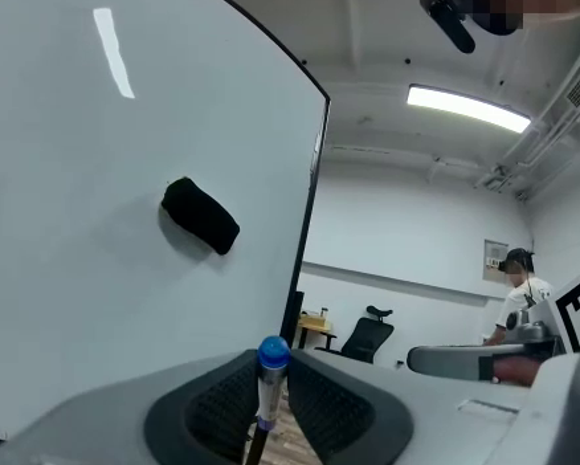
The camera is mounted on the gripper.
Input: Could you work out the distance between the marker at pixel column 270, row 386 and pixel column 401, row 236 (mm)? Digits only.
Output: 2896
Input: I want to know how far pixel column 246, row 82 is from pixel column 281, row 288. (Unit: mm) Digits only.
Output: 426
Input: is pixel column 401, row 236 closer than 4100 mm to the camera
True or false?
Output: True.
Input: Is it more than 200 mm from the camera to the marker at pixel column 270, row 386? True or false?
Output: False.
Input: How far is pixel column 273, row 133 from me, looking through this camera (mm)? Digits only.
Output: 398
